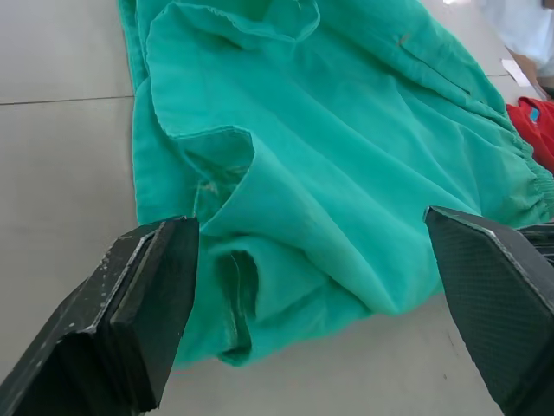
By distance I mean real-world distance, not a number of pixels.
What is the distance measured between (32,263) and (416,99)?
0.266 m

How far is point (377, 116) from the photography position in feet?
0.757

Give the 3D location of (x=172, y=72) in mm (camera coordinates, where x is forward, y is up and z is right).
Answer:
(161, 62, -49)

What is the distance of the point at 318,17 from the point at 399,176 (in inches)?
3.99

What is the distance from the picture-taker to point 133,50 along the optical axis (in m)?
0.179

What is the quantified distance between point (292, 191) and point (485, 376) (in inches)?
2.81

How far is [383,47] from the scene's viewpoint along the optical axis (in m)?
0.241

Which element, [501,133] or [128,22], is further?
[501,133]

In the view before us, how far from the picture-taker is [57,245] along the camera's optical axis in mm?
124

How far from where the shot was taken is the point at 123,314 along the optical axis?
0.190ft

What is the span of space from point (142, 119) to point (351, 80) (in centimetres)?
14.4

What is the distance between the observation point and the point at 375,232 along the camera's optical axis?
0.156m

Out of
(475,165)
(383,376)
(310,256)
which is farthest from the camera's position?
(475,165)

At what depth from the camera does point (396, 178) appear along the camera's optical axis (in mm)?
202

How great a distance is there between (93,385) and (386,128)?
0.710 feet

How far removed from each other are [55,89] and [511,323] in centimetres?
18.4

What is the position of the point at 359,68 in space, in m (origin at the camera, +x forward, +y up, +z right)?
(0.241, 0.095, 0.059)

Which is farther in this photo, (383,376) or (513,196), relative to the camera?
(513,196)

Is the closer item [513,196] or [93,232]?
[93,232]

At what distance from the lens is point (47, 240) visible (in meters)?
0.124

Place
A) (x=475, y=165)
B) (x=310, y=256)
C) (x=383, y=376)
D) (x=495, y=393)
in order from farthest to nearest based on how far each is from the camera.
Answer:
1. (x=475, y=165)
2. (x=383, y=376)
3. (x=310, y=256)
4. (x=495, y=393)

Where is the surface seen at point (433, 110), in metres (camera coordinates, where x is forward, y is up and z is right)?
(0.266, 0.073, 0.124)

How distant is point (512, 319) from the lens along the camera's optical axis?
0.207ft
